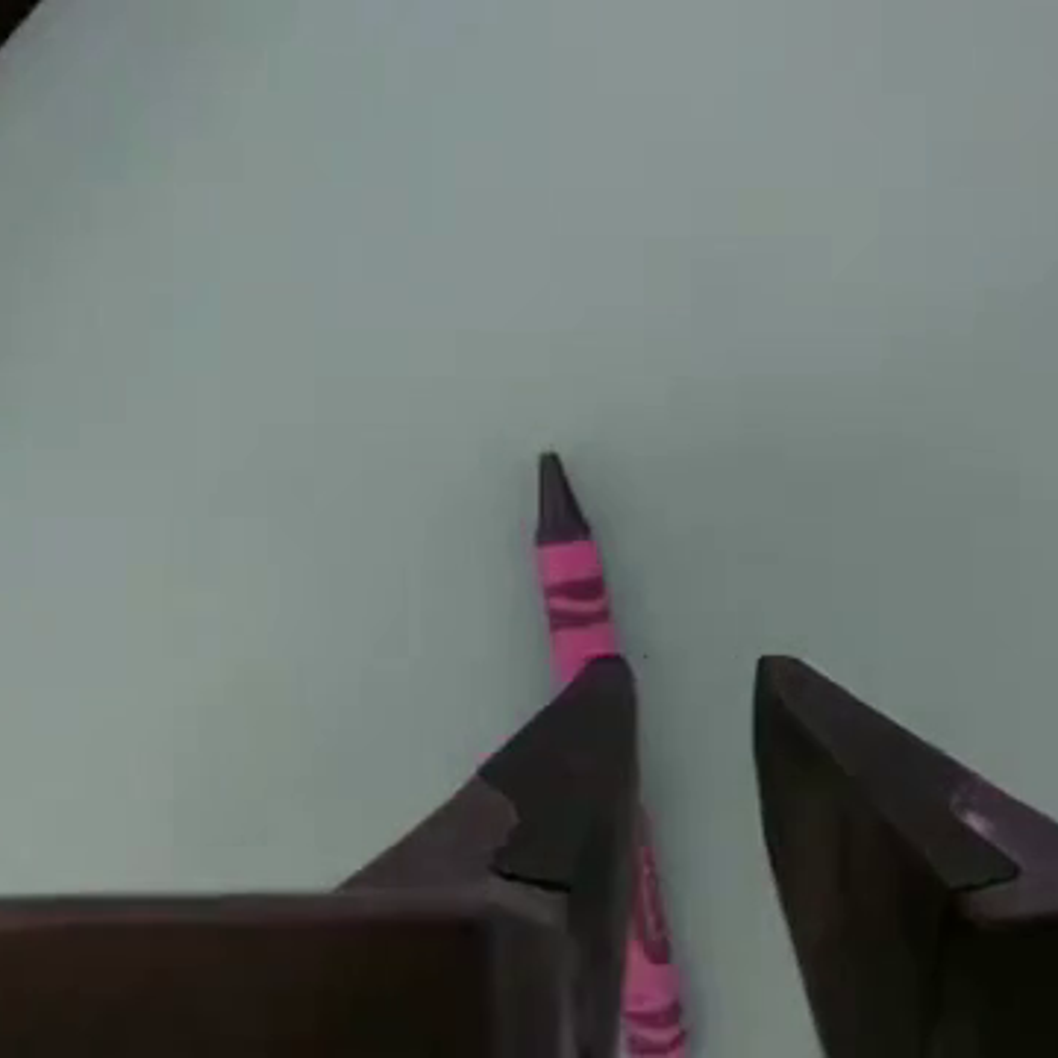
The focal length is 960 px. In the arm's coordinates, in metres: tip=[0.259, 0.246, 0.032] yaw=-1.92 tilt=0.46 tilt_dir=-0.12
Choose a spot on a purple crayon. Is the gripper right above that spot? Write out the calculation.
Purple crayon: pixel (568, 548)
Where the gripper would land: (698, 685)
Offset right in the image ≈ -0.019 m
Offset up in the image ≈ 0.020 m
Image right, in the arm's axes = (cos(yaw), sin(yaw)) = (cos(-1.92), sin(-1.92)) = (-0.342, -0.940)
Image up, in the arm's axes = (-sin(yaw), cos(yaw)) = (0.940, -0.342)
Move = offset right × image right + offset up × image up = -0.019 × (-0.342, -0.940) + 0.020 × (0.940, -0.342) = (0.025, 0.011) m
New position = tip + move = (0.259, 0.246) + (0.025, 0.011) = (0.284, 0.257) m
Length of the move = √(0.025² + 0.011²) = 0.027 m
Lined up (within 0.02 m)? 0.027 ≥ 0.02, so no
